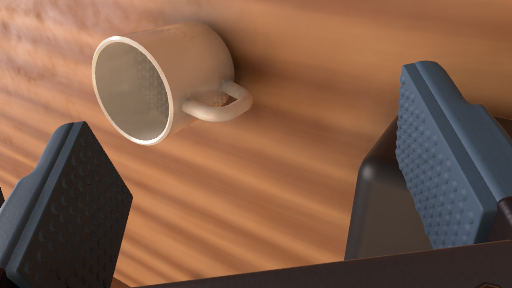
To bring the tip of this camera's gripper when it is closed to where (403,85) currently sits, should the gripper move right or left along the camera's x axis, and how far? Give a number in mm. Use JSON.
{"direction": "right", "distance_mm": 44}

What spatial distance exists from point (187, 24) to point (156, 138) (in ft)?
0.334

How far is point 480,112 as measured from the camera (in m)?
0.093

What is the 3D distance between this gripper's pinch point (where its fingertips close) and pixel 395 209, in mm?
102

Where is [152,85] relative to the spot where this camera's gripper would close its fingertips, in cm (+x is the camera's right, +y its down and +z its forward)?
(-9.4, -5.3, 24.1)

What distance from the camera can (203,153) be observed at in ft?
1.360

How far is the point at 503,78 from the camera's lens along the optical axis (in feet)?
0.812

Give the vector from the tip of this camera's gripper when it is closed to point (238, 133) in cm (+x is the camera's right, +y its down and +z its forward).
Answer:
(-1.4, -0.8, 24.7)

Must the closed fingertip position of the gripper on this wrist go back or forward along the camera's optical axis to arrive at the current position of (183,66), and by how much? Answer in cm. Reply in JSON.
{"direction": "forward", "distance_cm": 16.5}

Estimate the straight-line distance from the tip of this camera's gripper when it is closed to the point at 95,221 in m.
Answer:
0.053

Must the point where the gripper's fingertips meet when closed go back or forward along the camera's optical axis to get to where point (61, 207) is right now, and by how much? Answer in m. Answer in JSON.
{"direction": "back", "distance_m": 0.027}

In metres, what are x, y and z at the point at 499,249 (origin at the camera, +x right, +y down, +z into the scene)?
(0.038, 0.016, 0.062)

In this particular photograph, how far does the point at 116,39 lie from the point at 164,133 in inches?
2.97

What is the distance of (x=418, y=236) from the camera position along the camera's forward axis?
0.196 meters

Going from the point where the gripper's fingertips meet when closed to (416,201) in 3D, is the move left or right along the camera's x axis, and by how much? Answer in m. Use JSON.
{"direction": "right", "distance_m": 0.050}

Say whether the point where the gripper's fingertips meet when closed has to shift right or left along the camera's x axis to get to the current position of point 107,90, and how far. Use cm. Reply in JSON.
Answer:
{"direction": "left", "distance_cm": 12.2}

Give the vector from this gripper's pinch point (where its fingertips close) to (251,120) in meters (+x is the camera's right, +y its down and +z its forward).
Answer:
(-0.002, -0.020, 0.233)

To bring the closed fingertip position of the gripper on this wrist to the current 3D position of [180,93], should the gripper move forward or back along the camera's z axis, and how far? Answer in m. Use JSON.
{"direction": "forward", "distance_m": 0.160}

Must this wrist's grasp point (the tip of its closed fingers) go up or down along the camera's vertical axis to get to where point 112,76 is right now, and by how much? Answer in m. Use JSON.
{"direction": "up", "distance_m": 0.055}

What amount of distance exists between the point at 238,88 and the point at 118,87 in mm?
105
